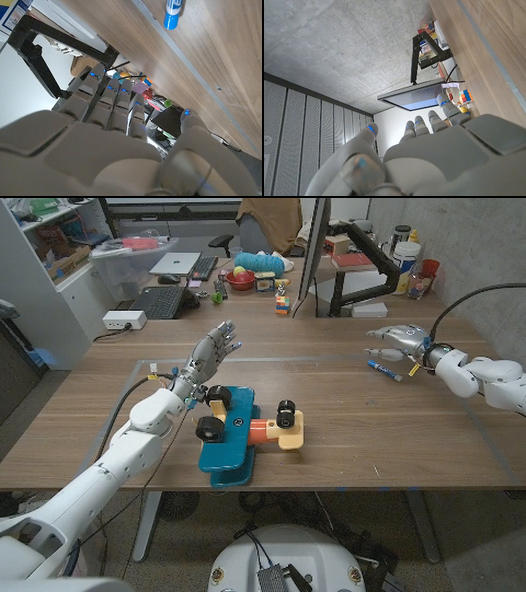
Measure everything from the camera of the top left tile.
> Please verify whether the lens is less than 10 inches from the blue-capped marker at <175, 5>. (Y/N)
Y.
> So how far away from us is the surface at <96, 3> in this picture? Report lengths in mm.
269
